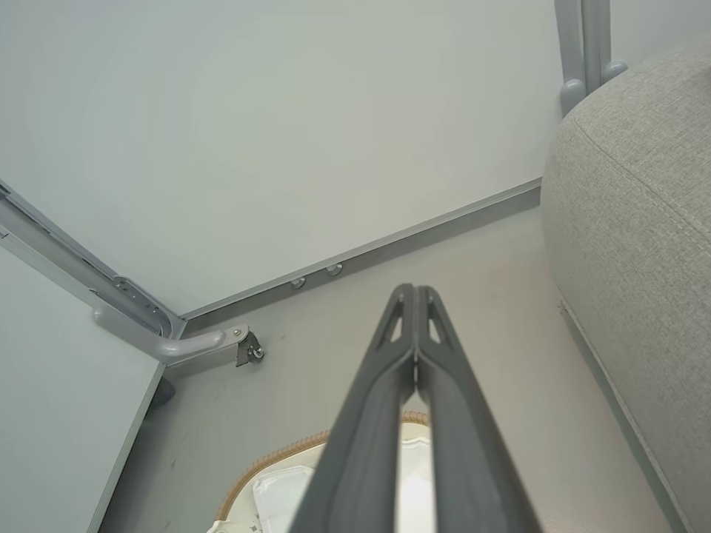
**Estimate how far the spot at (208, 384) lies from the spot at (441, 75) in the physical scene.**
Around 77.0 cm

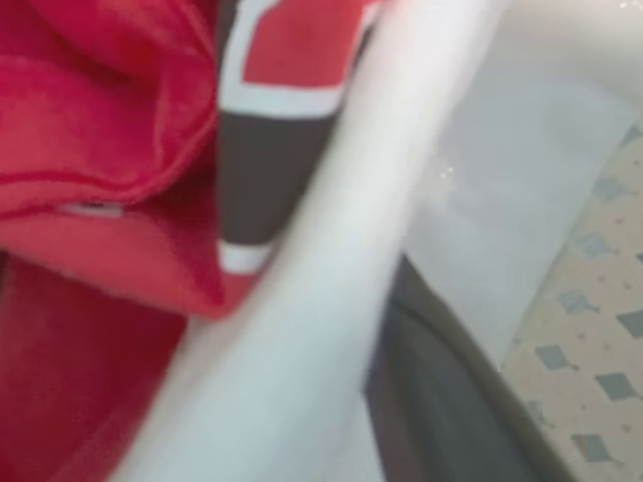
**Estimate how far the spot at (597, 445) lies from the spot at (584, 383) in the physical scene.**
Around 1.2 cm

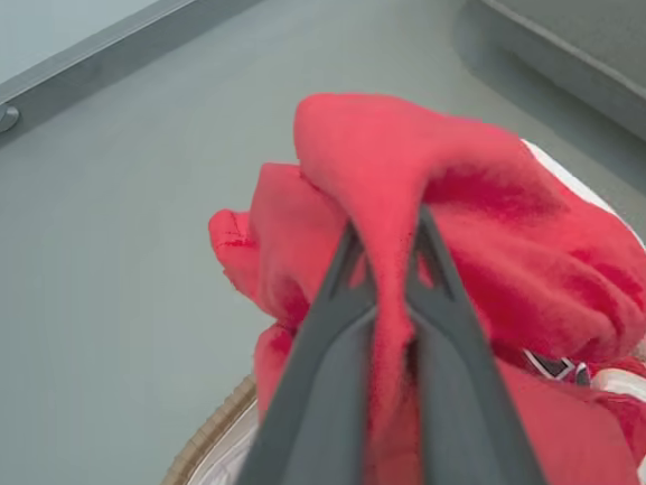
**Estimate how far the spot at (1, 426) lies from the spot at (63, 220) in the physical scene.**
Around 19.0 cm

